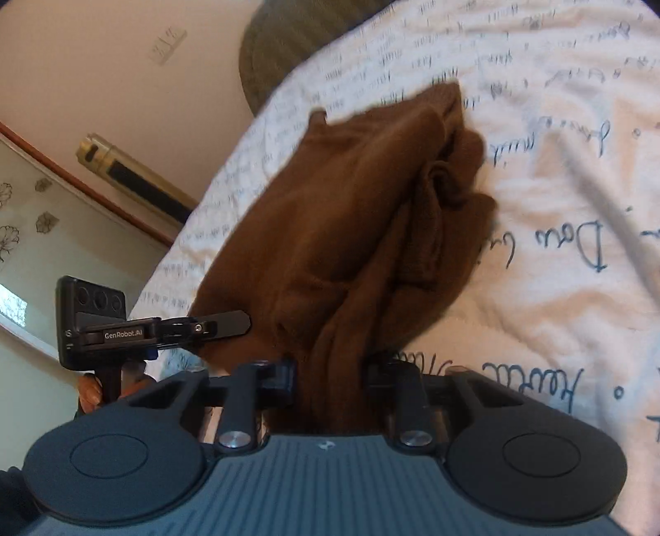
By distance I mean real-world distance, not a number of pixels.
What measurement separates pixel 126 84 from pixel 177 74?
0.232 meters

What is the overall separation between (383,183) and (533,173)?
0.084 meters

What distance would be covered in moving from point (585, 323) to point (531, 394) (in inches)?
1.33

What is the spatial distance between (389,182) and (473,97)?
14.7 centimetres

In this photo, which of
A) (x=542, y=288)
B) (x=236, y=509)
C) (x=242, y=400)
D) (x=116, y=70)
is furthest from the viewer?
(x=116, y=70)

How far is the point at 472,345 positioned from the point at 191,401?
0.353ft

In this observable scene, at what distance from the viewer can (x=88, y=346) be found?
17.5 centimetres

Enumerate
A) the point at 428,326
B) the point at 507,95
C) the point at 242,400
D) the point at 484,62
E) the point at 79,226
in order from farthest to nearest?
the point at 79,226, the point at 484,62, the point at 507,95, the point at 428,326, the point at 242,400

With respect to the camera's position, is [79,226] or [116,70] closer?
[116,70]

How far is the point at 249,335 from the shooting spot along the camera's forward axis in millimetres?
193

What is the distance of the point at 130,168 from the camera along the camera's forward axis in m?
0.913

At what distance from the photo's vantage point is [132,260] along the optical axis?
1138 millimetres

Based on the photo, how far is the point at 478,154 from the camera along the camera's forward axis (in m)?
0.145

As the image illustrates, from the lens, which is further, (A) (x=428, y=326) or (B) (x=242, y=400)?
(A) (x=428, y=326)

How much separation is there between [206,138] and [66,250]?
721 mm

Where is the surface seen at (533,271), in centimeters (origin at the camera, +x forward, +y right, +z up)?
(11.1, 8.8, 0.3)

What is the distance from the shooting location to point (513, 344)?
10.5 centimetres

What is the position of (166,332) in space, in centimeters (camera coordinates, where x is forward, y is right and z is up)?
(19.2, -11.4, -3.8)

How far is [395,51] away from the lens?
34.7 centimetres

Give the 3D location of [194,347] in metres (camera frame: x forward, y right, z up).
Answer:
(0.211, -0.100, -0.052)

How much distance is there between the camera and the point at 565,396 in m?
0.080

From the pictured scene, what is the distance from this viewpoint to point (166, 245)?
1340 mm

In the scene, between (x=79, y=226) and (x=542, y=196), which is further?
(x=79, y=226)
